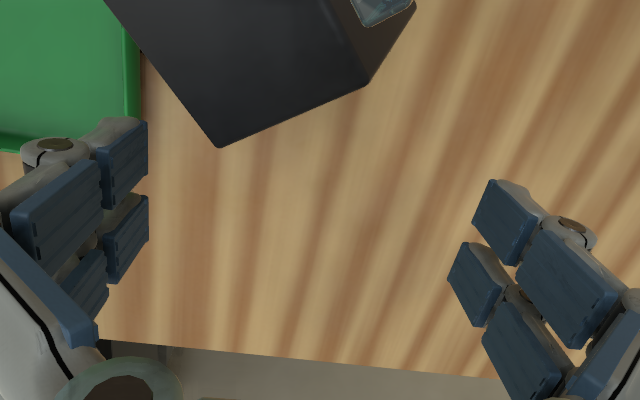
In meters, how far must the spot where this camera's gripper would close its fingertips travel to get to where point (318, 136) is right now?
0.16

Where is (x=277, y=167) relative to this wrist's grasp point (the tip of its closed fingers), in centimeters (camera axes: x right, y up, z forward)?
(-3.2, 2.9, 16.3)

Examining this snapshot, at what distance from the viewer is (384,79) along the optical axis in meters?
0.28

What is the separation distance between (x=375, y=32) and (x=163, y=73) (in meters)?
0.06

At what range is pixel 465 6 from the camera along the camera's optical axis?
262 mm

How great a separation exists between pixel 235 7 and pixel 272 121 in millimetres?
30

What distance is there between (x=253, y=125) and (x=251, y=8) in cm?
3.2

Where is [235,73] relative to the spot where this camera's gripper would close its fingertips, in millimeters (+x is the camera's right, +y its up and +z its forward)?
(-21, 37, -44)

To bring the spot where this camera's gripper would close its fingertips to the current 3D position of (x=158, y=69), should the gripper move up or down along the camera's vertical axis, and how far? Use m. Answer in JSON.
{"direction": "up", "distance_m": 0.041}

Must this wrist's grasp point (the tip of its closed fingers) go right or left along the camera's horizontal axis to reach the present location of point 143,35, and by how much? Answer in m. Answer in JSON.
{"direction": "left", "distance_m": 0.046}

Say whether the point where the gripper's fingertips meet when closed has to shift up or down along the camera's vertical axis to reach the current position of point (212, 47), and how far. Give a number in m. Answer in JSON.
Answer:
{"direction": "up", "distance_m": 0.043}

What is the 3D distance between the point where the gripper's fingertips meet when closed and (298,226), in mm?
191

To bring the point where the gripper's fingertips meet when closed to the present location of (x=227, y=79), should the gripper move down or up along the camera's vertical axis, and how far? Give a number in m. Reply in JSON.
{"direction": "up", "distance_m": 0.036}

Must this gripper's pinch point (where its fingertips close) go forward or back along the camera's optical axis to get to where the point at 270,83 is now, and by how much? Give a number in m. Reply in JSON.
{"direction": "back", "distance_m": 0.046}

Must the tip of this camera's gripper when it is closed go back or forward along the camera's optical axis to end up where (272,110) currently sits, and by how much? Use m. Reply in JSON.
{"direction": "back", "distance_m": 0.040}

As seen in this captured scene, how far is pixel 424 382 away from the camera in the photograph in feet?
5.03

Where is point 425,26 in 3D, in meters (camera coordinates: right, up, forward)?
(0.071, 0.117, 0.267)

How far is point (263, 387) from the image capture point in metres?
1.39

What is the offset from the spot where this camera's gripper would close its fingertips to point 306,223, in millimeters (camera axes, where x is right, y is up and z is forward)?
(-10, -17, 188)

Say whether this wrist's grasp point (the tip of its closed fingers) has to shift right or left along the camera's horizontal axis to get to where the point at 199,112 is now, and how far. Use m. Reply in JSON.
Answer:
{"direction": "left", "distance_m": 0.034}
